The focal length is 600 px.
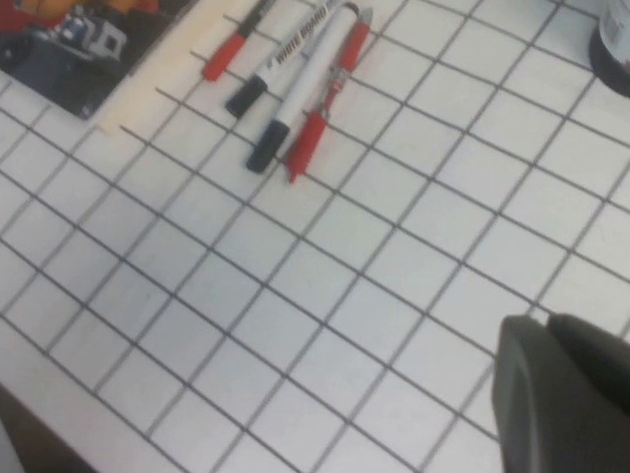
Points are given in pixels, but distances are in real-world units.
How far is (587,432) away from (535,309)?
0.292 meters

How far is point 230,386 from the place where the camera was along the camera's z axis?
14.60 inches

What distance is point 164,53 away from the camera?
0.444 m

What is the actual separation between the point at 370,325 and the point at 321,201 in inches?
3.55

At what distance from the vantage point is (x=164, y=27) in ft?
1.419

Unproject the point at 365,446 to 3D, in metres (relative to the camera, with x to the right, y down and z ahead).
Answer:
(0.028, 0.119, 0.344)

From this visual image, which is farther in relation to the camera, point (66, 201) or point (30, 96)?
point (30, 96)

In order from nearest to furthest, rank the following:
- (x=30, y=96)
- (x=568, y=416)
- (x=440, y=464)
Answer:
(x=568, y=416), (x=440, y=464), (x=30, y=96)

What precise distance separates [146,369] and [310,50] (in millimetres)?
250

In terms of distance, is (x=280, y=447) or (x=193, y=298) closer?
(x=280, y=447)

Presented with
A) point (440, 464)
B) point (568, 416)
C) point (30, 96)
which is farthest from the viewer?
point (30, 96)

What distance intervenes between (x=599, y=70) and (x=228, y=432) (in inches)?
12.75

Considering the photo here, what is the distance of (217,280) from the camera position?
0.398 metres

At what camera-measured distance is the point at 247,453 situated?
1.165 ft

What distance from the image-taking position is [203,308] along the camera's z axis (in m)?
0.393

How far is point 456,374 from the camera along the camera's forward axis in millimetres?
348

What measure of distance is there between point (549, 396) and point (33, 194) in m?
0.440

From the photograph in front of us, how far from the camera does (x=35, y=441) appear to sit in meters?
0.383

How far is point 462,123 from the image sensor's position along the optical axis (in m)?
0.403

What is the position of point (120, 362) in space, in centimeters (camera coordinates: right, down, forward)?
(-12.5, 8.1, 39.1)

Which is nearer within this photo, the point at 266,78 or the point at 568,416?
the point at 568,416

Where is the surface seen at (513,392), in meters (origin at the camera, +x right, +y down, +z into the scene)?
(0.035, 0.027, 0.107)

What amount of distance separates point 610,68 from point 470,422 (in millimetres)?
234
